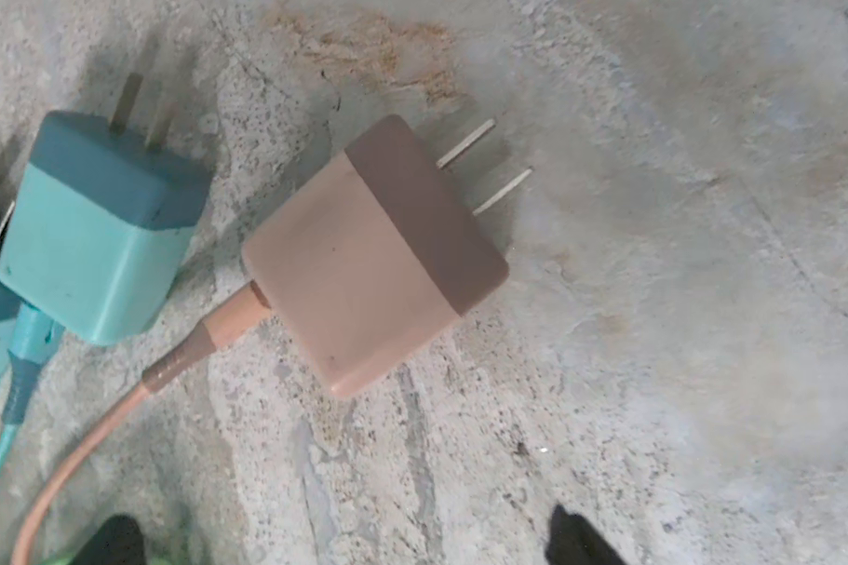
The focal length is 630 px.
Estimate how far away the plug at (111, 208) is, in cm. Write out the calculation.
Physical span ≈ 4.4 cm
Edges: (24, 172), (189, 240)
Span in pixels = √((189 - 24)² + (240 - 172)²) = 178 px
Depth = focal length · physical span / span in pixels = 630 · 4.4 / 178 = 15.6 cm
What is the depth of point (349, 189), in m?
0.13
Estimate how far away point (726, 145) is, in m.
0.13
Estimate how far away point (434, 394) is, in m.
0.15
